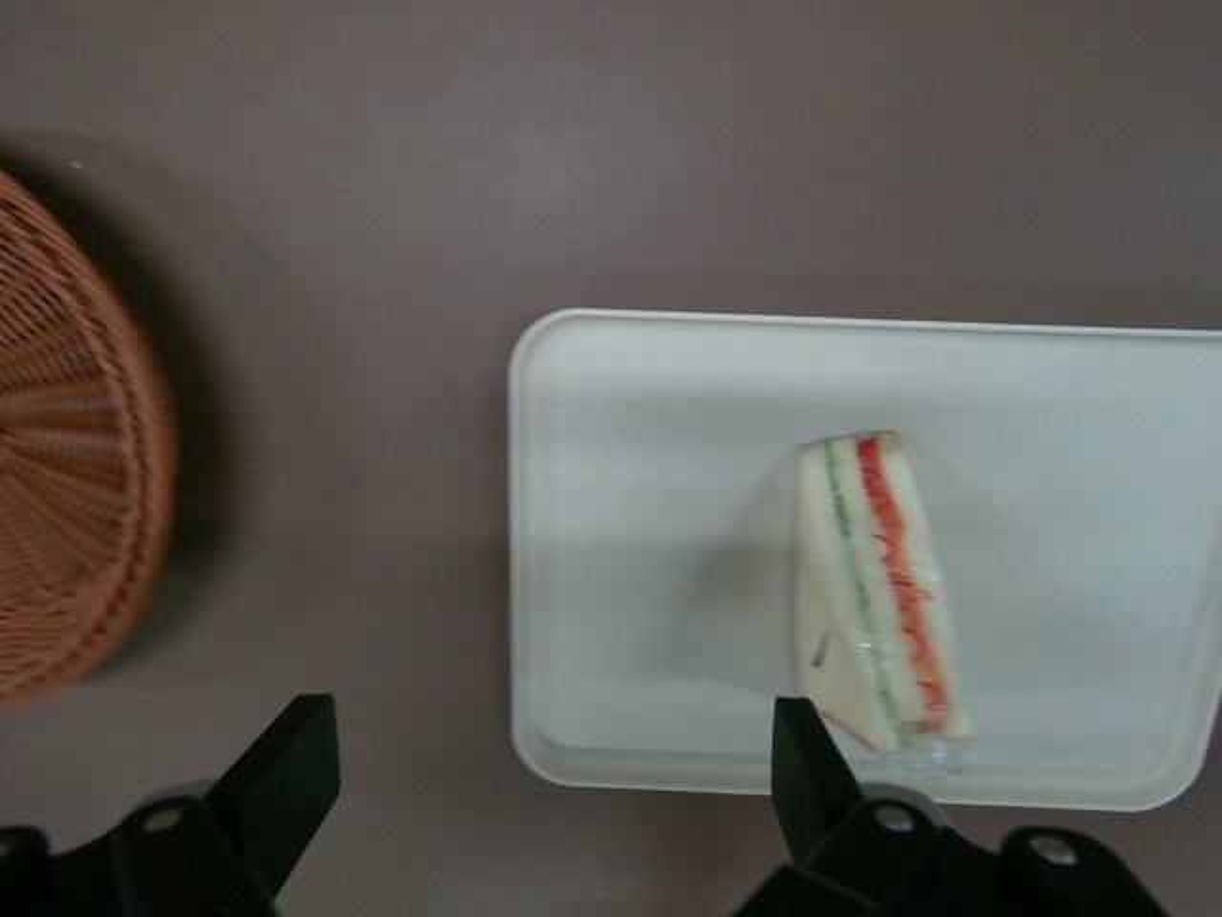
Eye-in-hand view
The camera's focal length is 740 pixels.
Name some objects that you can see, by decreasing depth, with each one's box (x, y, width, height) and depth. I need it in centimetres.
- brown wicker basket: [0, 174, 178, 535], 37.6 cm
- white plastic tray: [510, 311, 712, 499], 37.3 cm
- wrapped sandwich: [794, 432, 178, 321], 31.7 cm

